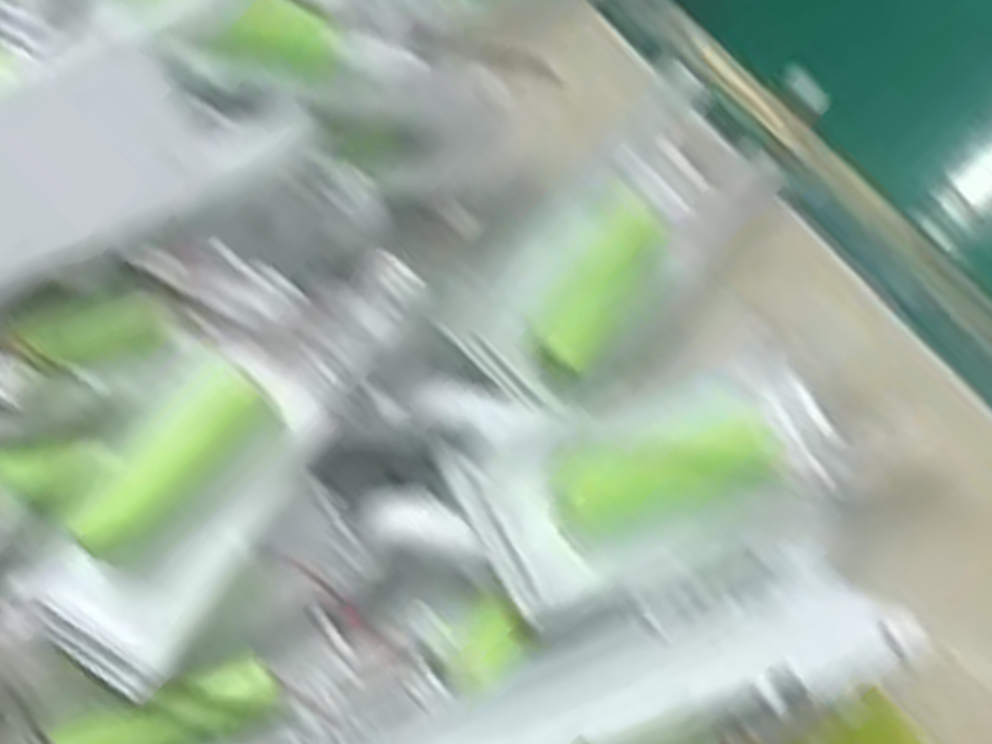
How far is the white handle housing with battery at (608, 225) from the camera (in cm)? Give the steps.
Endpoints: (486, 379), (733, 143)
Physical size ≈ 8.2 cm
Size in the image = √((733 − 486)² + (379 − 143)²) = 342 px
Focal length ≈ 1550 px
Depth = focal length × physical size / size in the image = 1550 × 8.2 / 342 = 37.2 cm
